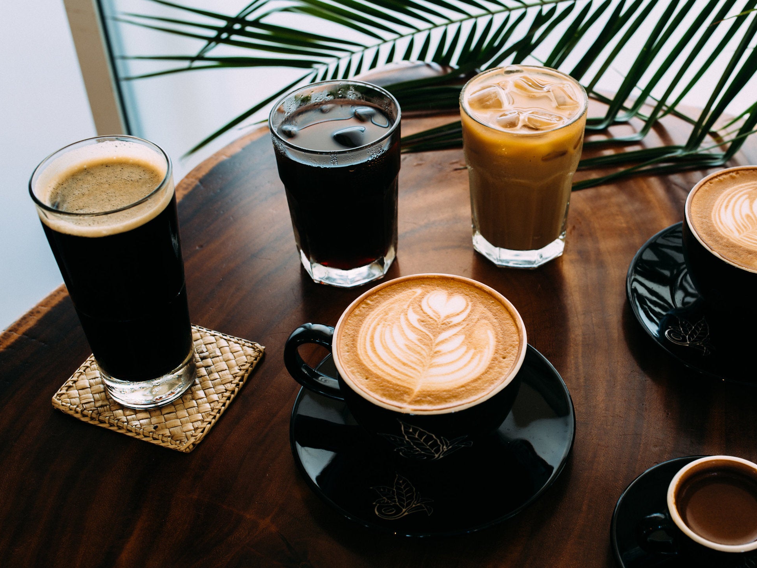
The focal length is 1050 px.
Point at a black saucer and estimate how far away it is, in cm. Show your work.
Location: (445, 478)
Endpoints: (304, 474), (571, 446)
Apparent size = √((571 − 304)² + (474 − 446)²) = 268 px
True size ≈ 15.0 cm
Distance from the camera = focal length × true size / apparent size = 1050 × 15.0 / 268 = 58.8 cm
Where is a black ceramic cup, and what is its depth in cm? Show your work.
Location: (405, 421)
Endpoints: (284, 360), (504, 419)
Apparent size = √((504 − 284)² + (419 − 360)²) = 228 px
True size ≈ 12.0 cm
Distance from the camera = focal length × true size / apparent size = 1050 × 12.0 / 228 = 55.3 cm
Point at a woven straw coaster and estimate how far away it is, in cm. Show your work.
Location: (180, 413)
Endpoints: (62, 411), (262, 356)
Apparent size = √((262 − 62)² + (411 − 356)²) = 207 px
True size ≈ 12.7 cm
Distance from the camera = focal length × true size / apparent size = 1050 × 12.7 / 207 = 64.4 cm
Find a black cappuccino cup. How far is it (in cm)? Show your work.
Location: (441, 350)
Endpoints: (284, 354), (519, 368)
Apparent size = √((519 − 284)² + (368 − 354)²) = 235 px
True size ≈ 12.8 cm
Distance from the camera = focal length × true size / apparent size = 1050 × 12.8 / 235 = 57.2 cm
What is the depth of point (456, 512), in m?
0.563
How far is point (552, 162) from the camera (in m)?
0.688
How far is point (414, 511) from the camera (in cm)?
56.2
